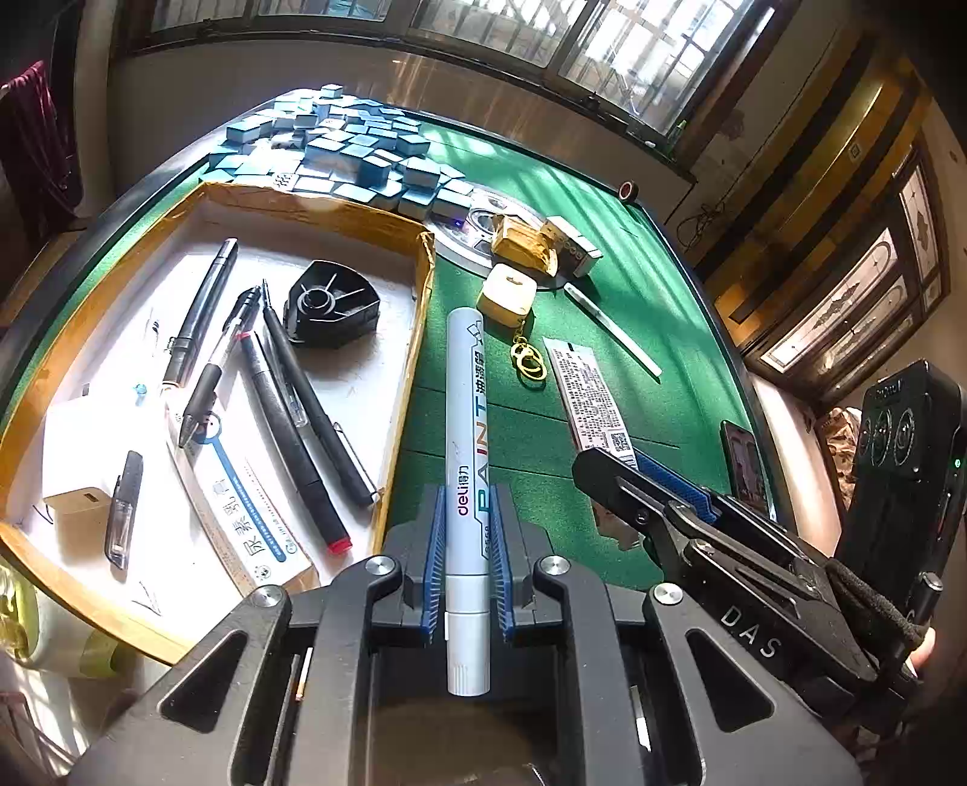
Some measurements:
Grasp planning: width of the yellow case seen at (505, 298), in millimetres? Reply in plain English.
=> Just about 46mm.
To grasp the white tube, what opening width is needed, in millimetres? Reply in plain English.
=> Something like 13mm.
